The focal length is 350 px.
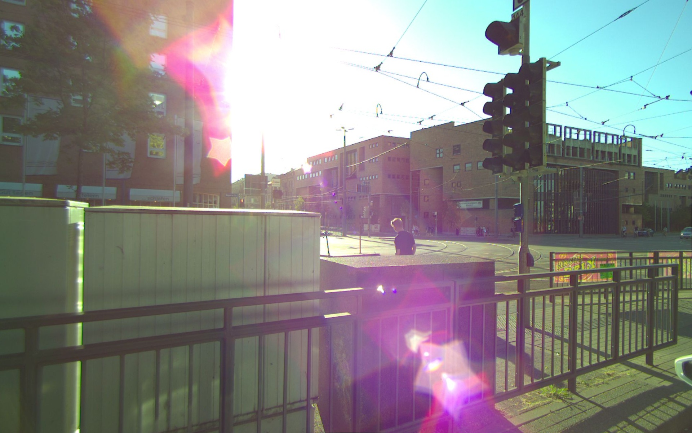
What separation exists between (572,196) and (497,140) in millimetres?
64552

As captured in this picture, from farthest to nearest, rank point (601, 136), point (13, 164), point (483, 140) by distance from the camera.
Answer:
point (601, 136) > point (13, 164) > point (483, 140)

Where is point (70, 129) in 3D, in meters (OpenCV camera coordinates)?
(-9.80, -3.03, 12.50)

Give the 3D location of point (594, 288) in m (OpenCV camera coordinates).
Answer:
(5.97, 1.62, 8.60)

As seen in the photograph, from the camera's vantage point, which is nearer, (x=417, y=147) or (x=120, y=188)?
(x=120, y=188)

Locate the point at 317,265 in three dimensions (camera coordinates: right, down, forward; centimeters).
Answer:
(-112, 160, 1282)

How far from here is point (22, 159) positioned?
18173mm

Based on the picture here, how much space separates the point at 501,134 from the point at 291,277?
22.3 feet

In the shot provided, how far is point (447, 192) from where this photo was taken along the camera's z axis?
69.9 meters

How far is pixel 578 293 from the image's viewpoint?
793cm

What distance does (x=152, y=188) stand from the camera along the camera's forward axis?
2506cm

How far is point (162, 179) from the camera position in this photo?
83.3 ft

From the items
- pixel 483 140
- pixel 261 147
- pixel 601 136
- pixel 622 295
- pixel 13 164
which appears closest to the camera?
pixel 483 140

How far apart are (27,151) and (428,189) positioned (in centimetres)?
6465

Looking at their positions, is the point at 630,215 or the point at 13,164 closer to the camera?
the point at 13,164

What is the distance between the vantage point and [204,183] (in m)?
26.8

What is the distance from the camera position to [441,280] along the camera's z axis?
9896 mm

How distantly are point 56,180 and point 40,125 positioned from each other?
13557 mm

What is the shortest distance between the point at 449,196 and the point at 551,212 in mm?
19808

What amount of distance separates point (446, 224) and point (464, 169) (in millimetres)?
10988

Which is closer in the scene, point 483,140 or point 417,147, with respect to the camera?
point 483,140

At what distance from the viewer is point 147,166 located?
25000 millimetres

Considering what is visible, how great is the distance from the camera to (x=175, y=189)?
1011 inches
